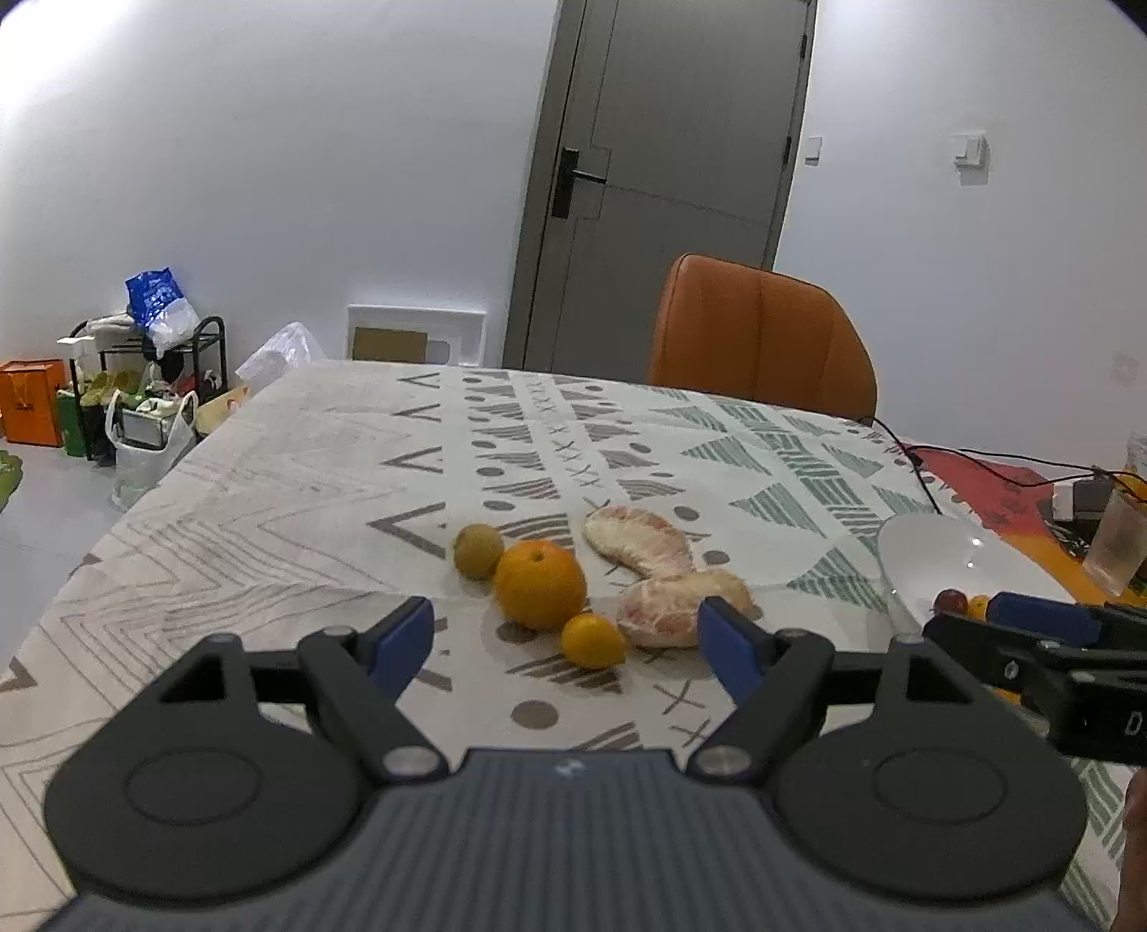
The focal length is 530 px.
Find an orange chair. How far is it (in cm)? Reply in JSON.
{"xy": [760, 333], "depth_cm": 85.7}
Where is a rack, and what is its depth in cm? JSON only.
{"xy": [144, 387], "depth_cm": 132.9}
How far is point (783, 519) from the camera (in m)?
0.36
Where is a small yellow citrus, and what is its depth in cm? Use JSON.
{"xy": [592, 640], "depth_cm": 21.1}
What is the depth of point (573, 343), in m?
1.73
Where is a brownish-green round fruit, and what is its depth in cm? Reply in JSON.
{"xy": [479, 550], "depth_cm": 25.1}
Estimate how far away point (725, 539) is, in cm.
32.4
